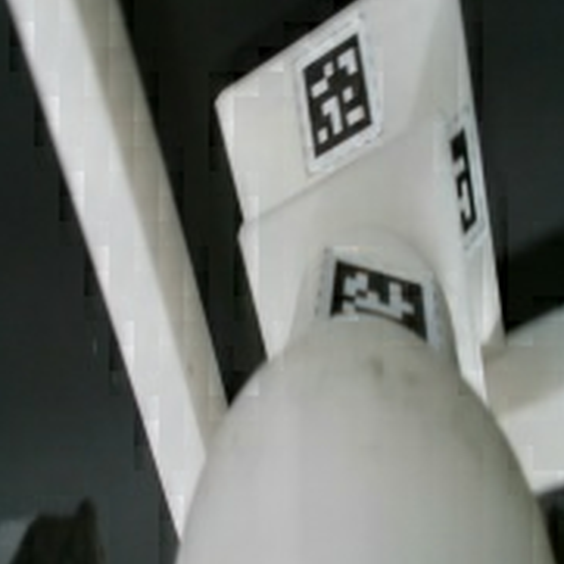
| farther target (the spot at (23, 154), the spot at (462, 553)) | The spot at (23, 154) |
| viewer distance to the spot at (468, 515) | 7.0 cm |
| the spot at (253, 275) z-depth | 13.3 cm |
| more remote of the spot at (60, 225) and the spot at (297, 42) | The spot at (60, 225) |
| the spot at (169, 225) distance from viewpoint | 19.2 cm |
